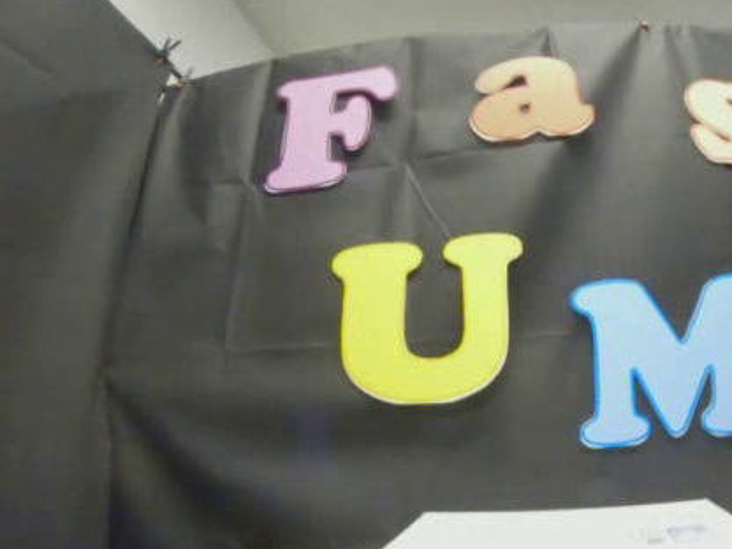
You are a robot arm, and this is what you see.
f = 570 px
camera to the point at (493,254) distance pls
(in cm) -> ~99.5 centimetres
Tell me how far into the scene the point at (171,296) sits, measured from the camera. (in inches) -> ~44.6 inches
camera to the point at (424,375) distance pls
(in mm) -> ~940 millimetres
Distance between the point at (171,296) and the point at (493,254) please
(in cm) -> ~65.8 centimetres
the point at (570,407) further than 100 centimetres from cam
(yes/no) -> no
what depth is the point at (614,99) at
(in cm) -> ~104.7 centimetres
